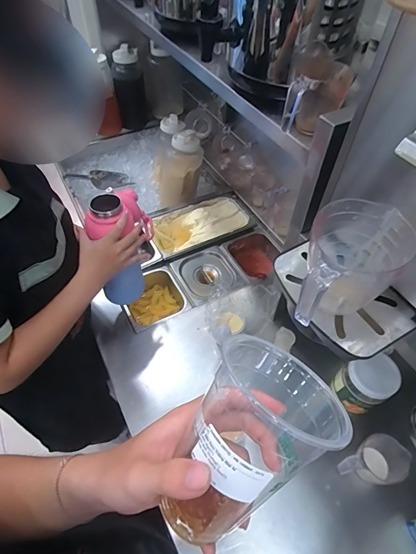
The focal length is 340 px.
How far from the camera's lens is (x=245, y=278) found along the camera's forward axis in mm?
936

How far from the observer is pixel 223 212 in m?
1.075

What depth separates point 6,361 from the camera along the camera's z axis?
515 millimetres

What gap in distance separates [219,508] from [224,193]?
39.42 inches

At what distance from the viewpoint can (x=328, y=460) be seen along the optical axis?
0.653m

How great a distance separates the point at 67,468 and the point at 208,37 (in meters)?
0.598

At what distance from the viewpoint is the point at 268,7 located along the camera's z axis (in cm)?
52.1

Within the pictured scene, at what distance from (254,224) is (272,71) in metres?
0.501

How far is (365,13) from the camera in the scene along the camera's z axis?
510mm

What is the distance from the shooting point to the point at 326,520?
60.2cm

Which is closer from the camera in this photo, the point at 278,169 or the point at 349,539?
the point at 349,539

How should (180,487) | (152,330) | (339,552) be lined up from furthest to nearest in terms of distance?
1. (152,330)
2. (339,552)
3. (180,487)

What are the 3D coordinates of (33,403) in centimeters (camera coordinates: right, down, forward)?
(-41.2, 29.9, 81.5)

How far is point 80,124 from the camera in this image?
0.843 metres

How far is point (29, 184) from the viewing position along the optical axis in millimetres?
593

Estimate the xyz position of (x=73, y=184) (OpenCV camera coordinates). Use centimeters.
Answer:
(-47.3, -32.4, 121.2)

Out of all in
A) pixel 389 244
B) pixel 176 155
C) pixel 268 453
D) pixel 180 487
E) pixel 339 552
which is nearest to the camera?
pixel 180 487

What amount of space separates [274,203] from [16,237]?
712mm

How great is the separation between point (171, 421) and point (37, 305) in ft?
1.327

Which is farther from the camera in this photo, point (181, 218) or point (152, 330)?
point (181, 218)

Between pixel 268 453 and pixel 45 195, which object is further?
pixel 45 195

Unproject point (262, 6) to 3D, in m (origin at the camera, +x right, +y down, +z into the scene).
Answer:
(0.083, -0.408, 0.520)

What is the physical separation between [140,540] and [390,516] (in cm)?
42.7
